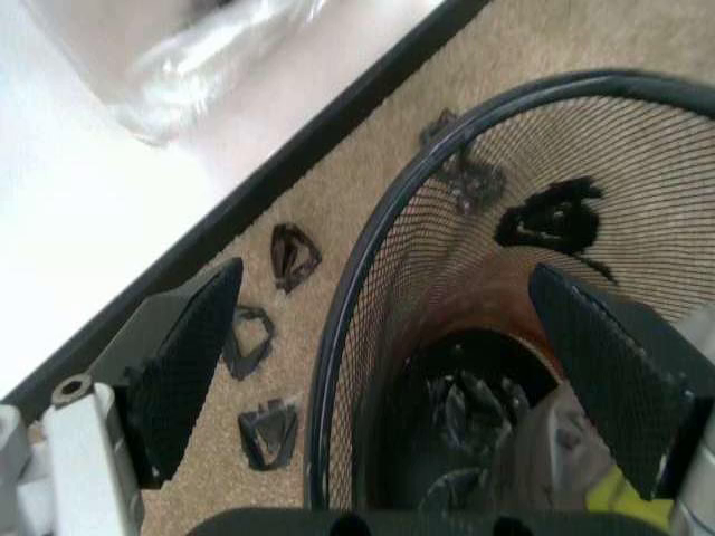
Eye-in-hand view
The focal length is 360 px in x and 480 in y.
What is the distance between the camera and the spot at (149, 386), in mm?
73 mm
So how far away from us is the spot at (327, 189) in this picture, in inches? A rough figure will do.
17 in
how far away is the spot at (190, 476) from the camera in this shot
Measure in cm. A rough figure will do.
37 cm
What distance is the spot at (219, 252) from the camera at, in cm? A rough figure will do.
42 cm
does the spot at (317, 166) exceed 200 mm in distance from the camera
yes
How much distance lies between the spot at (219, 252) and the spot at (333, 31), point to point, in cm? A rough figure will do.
22 cm
